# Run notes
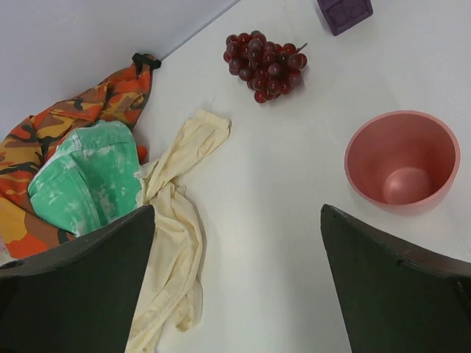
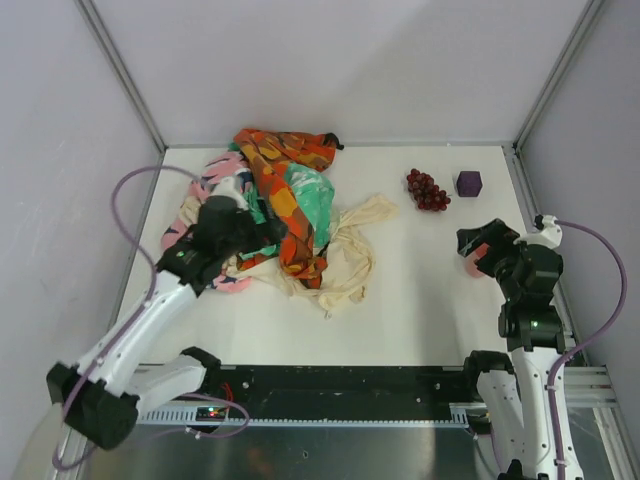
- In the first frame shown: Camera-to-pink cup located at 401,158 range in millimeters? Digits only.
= 280
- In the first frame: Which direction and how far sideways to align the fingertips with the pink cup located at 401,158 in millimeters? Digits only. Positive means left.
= -159
